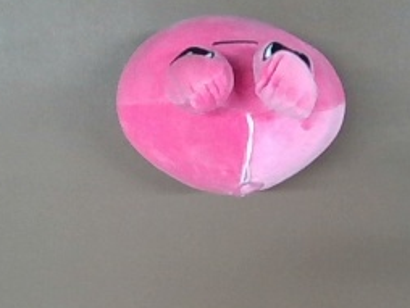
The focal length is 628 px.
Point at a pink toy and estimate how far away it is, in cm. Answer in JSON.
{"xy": [231, 126], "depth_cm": 47.9}
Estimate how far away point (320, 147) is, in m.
0.53
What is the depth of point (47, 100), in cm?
61.2
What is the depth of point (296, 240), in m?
0.64
